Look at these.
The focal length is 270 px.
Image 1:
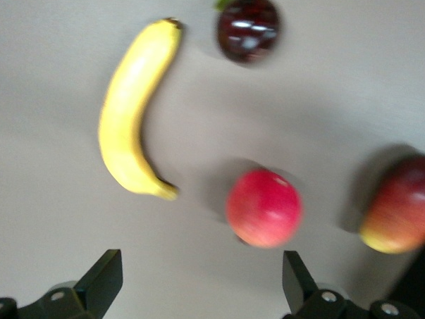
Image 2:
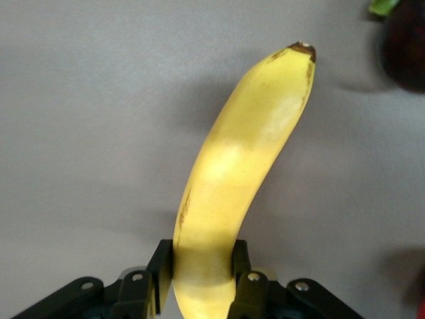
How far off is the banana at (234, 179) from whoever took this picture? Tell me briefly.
Depth: 0.133 m.

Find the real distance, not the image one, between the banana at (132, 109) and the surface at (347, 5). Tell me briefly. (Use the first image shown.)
About 0.235 m, straight-line.

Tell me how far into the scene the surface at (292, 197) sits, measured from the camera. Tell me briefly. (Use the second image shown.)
I'd say 0.186 m.

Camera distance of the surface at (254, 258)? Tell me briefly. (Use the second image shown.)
Somewhere near 0.200 m.

